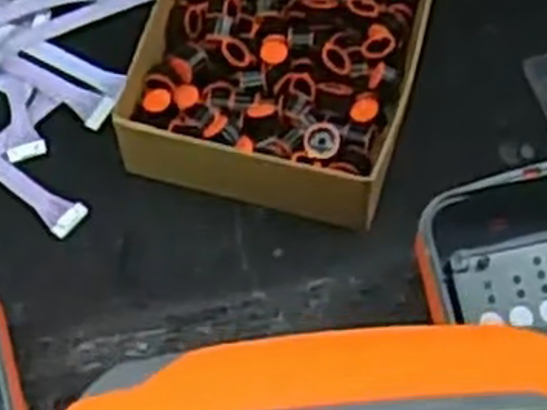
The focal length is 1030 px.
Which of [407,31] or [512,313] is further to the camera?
[407,31]

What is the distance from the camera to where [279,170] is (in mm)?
639

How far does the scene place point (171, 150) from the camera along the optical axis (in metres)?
0.65

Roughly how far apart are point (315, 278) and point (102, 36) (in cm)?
24.8

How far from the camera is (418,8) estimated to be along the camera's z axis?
704 millimetres

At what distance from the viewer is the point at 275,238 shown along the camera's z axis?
2.212ft

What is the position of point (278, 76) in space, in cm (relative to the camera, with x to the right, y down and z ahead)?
(0.3, -8.7, 69.5)

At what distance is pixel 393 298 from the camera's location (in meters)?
0.65

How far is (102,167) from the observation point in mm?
701

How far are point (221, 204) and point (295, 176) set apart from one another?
71 millimetres

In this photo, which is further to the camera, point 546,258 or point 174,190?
point 174,190

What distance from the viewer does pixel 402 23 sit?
0.69m

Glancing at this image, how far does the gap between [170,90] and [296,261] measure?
14.2 centimetres

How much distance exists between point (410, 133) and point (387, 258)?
0.315 feet

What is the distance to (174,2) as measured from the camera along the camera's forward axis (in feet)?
2.32

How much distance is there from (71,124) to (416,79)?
241 millimetres

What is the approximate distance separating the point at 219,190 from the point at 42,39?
196mm

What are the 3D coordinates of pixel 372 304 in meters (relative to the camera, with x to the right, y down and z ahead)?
(0.061, 0.062, 0.649)

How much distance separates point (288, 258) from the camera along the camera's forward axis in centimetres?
66.6

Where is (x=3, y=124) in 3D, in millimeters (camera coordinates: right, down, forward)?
(-188, -56, 715)
